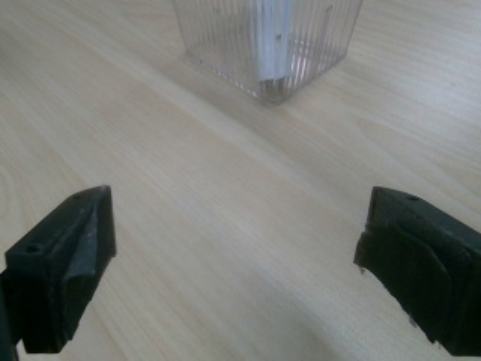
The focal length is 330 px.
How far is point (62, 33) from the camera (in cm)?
30.3
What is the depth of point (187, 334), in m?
0.14
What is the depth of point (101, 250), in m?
0.09
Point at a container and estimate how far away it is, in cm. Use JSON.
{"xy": [269, 42], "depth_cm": 18.0}
